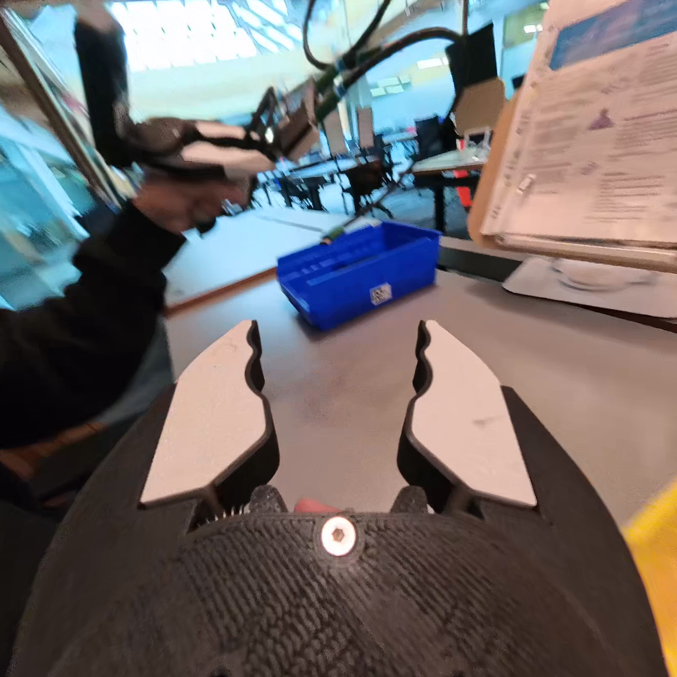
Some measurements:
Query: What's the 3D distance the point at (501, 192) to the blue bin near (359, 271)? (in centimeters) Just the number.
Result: 25.4
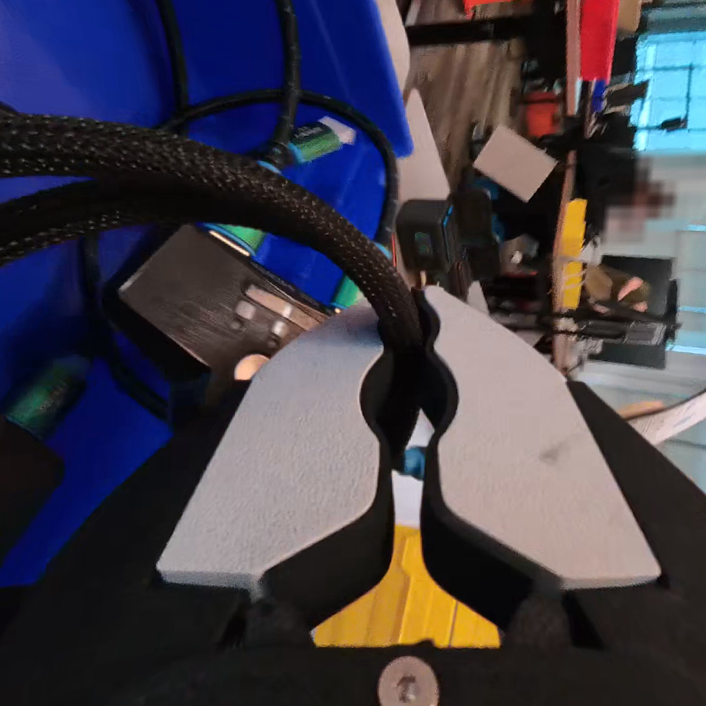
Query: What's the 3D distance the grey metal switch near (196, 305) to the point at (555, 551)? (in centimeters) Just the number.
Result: 14.3
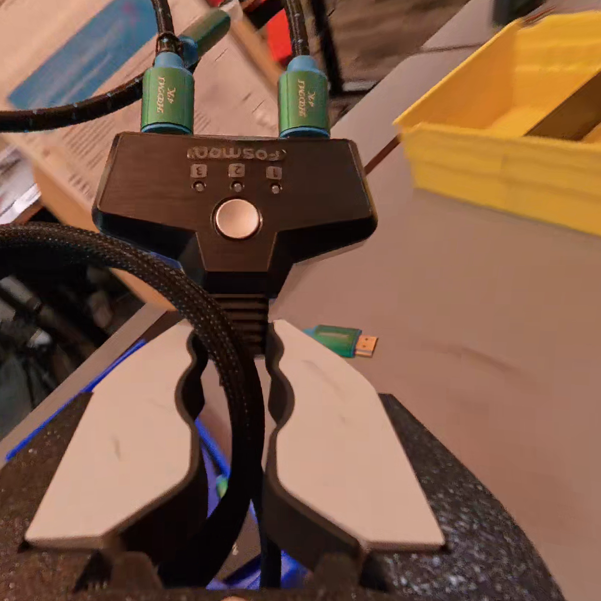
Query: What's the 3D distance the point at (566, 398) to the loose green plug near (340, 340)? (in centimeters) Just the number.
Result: 20.4
